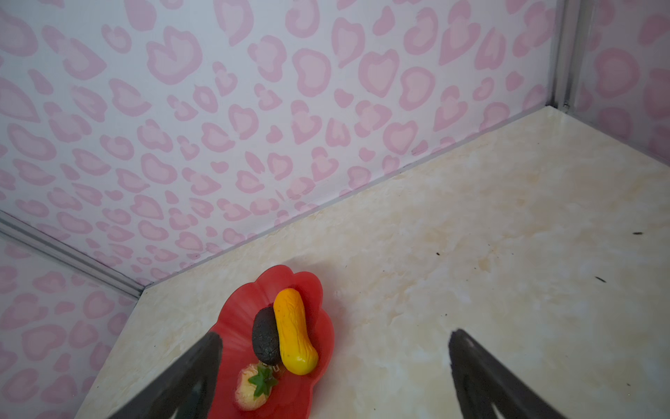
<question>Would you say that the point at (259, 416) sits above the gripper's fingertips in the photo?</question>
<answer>No.</answer>
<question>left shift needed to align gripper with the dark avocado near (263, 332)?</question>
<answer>Yes.</answer>
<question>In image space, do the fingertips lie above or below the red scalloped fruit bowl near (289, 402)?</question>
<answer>Above.</answer>
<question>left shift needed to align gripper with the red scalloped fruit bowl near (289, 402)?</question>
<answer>Yes.</answer>
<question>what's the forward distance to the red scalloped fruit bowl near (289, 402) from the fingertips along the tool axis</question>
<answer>11 cm.</answer>
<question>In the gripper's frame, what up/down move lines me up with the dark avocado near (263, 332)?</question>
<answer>Down 23 cm.</answer>
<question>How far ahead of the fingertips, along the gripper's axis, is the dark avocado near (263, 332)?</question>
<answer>18 cm.</answer>
